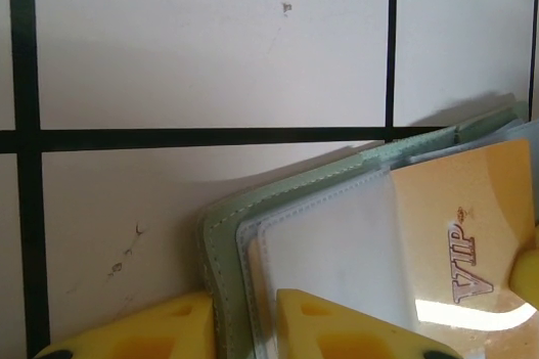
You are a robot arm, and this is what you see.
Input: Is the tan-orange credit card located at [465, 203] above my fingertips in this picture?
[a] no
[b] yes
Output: b
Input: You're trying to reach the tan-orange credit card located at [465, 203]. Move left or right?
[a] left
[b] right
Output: b
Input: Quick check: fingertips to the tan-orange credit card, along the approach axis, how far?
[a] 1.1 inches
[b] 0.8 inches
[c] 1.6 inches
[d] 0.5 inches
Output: c
